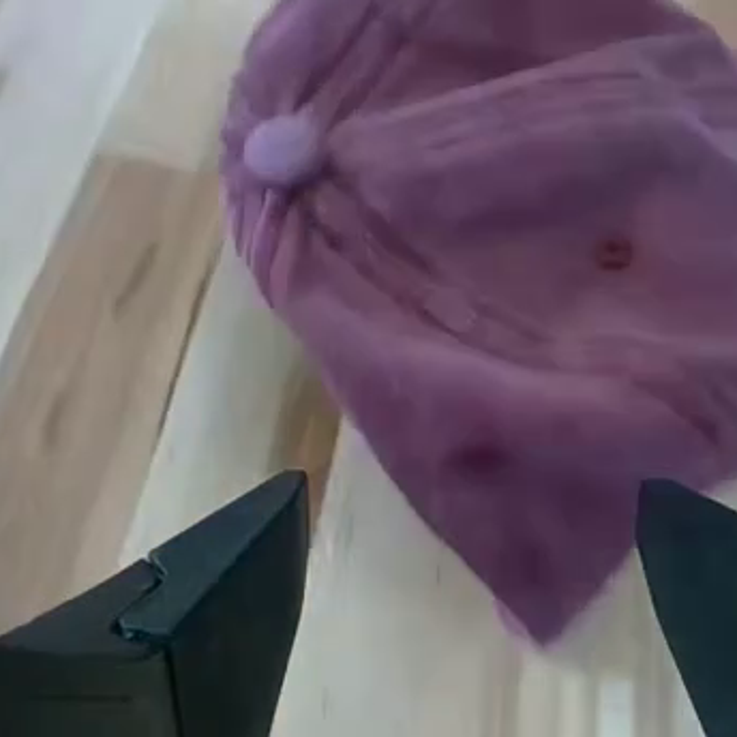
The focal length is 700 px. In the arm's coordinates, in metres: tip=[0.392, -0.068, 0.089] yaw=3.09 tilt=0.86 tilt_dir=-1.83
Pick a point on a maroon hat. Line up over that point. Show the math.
Maroon hat: at (603, 228)
Spot straight below the gripper: (397, 606)
Error right in the picture ~ 0.028 m
Error up in the picture ~ 0.065 m
Picture right, in the arm's axes = (cos(yaw), sin(yaw)) = (cos(3.09), sin(3.09)) = (-0.999, 0.052)
Picture up, in the arm's axes = (-sin(yaw), cos(yaw)) = (-0.052, -0.999)
Move = error right * picture right + error up * picture up = 0.028 * (-0.999, 0.052) + 0.065 * (-0.052, -0.999) = (-0.031, -0.063) m
Goal = tip + move = (0.392, -0.068) + (-0.031, -0.063) = (0.361, -0.131) m
Length of the move = sqrt((-0.031)**2 + (-0.063)**2) = 0.070 m
Lined up already (within 0.02 m)? 0.070 >= 0.02, so no
